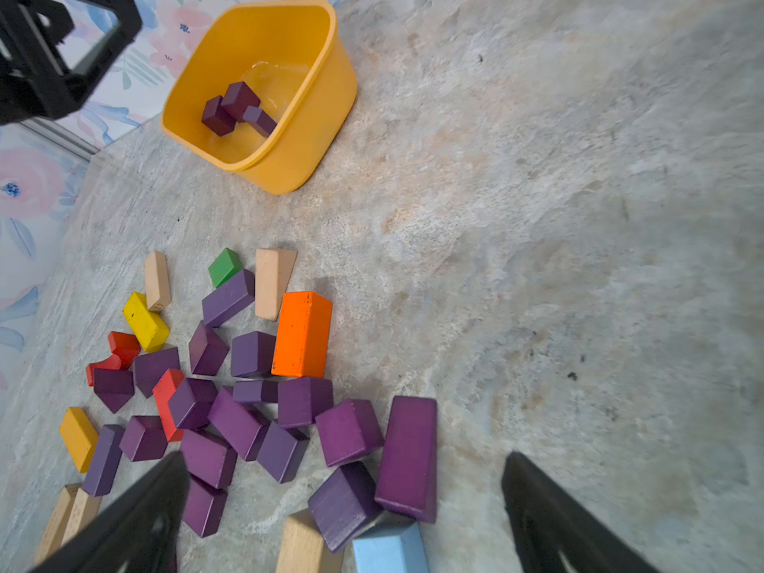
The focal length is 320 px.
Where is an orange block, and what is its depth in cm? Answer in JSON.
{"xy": [302, 335], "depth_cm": 25.4}
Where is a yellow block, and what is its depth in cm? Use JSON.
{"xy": [144, 323], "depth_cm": 39.7}
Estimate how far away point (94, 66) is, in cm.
18.3
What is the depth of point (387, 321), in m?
0.254
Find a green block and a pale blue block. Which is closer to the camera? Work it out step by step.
Green block: pixel (223, 266), depth ≈ 34.9 cm
Pale blue block: pixel (388, 550), depth ≈ 18.3 cm
Depths: 18.3 < 34.9
Closer: pale blue block
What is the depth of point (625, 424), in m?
0.170
